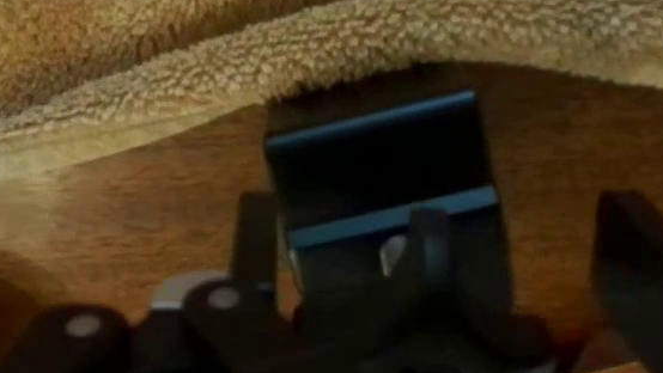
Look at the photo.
For this image, determine the depth of the black clamp at pixel <390, 176>. Use centimeters. A rough figure will do.
20 cm
For this image, determine the depth of the spot at pixel <109, 14>. Use centimeters. A rough figure will do.
23 cm
For this image, determine the depth of the spot at pixel <85, 79>. Use centimeters. A rough figure will do.
23 cm
For this image, determine the depth of the spot at pixel <165, 218>. Use centimeters. A rough figure will do.
25 cm
For this image, determine the depth of the spot at pixel <108, 341>. Use centimeters. A rough figure will do.
11 cm
For this image, determine the depth of the spot at pixel <545, 44>. Use centimeters. A rough figure will do.
22 cm
